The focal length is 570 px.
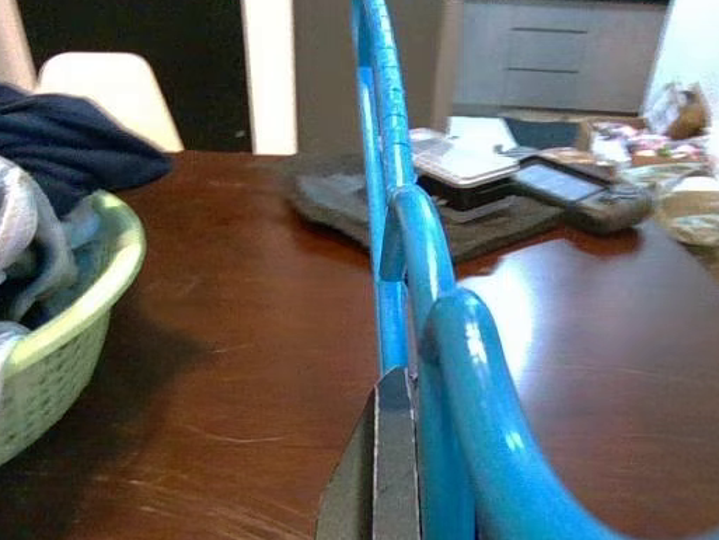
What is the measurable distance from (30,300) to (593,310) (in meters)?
0.381

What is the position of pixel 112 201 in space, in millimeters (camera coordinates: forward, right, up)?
(355, -148, 41)

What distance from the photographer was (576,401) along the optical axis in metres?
0.358

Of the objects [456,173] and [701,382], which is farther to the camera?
[456,173]

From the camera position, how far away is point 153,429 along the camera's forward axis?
1.074 ft

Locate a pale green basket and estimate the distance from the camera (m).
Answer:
[70, 330], 0.257 m

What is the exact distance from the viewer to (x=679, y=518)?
28.8 cm

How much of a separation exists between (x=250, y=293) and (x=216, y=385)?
0.346 feet

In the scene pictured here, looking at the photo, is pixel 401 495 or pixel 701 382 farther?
pixel 701 382

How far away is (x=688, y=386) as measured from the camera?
1.218 feet

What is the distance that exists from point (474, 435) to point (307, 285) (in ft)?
1.347

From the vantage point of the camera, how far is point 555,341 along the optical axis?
1.344 ft

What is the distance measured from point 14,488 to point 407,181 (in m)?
0.284

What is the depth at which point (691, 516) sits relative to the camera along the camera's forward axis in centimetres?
28.9

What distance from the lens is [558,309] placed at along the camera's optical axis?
1.464ft

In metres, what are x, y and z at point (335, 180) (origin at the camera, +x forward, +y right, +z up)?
(0.619, -0.024, 0.095)

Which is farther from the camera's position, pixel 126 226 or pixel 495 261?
pixel 495 261

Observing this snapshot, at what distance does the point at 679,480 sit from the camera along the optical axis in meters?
0.308
